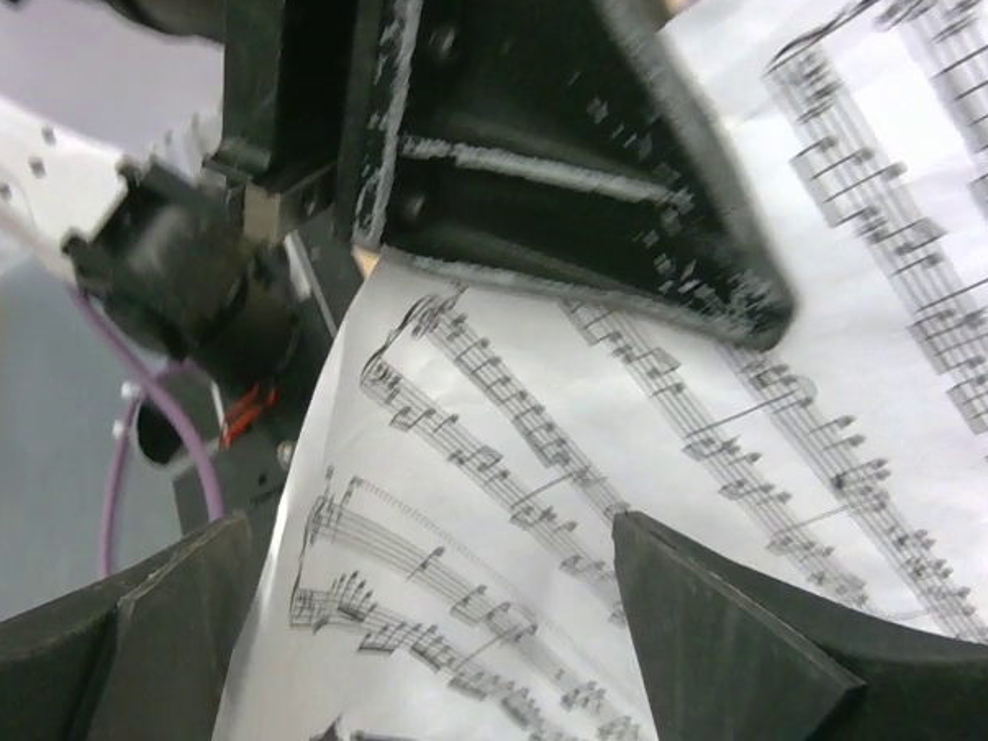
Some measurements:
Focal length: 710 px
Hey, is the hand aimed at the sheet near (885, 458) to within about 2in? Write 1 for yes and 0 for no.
0
